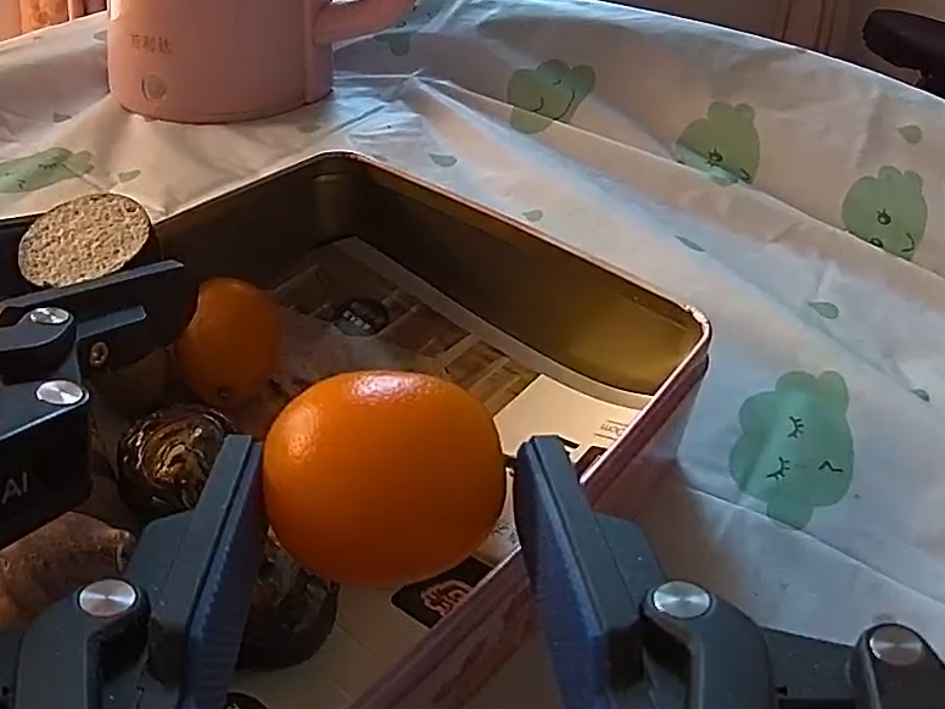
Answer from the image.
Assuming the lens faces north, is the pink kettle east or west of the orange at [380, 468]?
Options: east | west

west

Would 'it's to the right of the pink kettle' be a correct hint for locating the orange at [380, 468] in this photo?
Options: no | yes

yes

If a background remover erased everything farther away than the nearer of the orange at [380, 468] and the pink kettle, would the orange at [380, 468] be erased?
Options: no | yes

no

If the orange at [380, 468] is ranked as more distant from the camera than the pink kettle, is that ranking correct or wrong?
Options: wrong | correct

wrong

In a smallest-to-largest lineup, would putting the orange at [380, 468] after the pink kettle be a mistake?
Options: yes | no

yes

